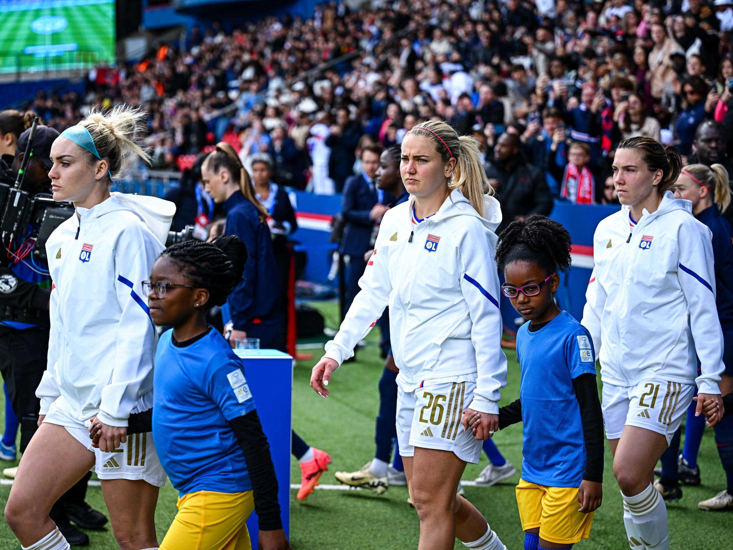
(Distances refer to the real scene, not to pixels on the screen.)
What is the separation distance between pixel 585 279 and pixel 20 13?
1225 inches

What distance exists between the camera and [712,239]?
464 cm

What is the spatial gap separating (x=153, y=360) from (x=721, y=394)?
2.81 metres

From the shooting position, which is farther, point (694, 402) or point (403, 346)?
point (694, 402)

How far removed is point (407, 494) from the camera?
5032 millimetres

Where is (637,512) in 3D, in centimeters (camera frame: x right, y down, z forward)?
(110, 96, 346)

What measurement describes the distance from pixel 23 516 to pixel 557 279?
2.12 meters

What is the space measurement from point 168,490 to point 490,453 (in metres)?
1.95

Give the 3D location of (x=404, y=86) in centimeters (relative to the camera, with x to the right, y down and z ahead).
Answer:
(63, -314, 1410)

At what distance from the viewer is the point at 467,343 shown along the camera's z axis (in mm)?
3152

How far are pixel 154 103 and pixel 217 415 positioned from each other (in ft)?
80.6

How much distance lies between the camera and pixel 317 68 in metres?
21.5

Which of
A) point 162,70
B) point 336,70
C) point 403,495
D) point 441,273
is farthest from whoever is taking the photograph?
point 162,70

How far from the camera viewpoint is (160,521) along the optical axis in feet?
14.8

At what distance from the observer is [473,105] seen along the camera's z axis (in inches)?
514

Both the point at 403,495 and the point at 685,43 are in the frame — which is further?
the point at 685,43

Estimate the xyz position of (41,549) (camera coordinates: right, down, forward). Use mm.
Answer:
(-1175, 991, 3031)

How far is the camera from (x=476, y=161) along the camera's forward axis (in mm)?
3406

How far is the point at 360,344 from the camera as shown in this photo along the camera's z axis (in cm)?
934

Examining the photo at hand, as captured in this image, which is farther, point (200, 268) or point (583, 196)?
point (583, 196)

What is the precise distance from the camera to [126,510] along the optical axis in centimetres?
299

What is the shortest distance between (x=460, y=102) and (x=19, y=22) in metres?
27.2

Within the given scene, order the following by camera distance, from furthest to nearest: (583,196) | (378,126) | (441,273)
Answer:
1. (378,126)
2. (583,196)
3. (441,273)
